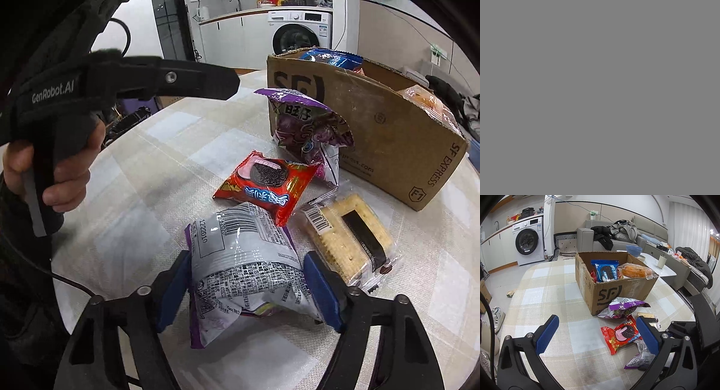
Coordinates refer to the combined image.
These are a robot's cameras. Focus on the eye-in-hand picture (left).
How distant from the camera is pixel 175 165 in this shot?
22.3 cm

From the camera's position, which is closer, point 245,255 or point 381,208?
point 245,255

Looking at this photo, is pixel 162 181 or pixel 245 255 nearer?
pixel 245 255

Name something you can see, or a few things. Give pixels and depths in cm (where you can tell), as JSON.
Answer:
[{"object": "crinkled silver-and-purple snack bag", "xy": [240, 264], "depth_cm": 9.4}, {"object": "glossy red cookie packet", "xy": [267, 186]}, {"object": "checked tablecloth", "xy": [144, 186], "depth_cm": 20.7}]

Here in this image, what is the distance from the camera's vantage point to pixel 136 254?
0.154 meters

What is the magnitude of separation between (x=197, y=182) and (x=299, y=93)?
5.55 inches

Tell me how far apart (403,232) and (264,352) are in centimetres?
17.4

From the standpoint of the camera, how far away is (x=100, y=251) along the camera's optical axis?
0.158m

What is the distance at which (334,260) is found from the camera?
123 mm

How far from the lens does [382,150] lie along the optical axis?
140 mm

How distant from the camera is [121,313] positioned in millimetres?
55

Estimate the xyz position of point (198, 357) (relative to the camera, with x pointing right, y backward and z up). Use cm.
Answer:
(-3.7, -10.1, -11.3)

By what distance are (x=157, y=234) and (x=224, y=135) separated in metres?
0.166

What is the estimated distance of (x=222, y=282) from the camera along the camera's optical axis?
8.9 cm

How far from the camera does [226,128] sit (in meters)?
0.261

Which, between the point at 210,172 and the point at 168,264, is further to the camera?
the point at 210,172

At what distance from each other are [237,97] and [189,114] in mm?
105

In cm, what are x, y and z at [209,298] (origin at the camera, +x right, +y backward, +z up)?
(-2.0, -8.7, -4.8)
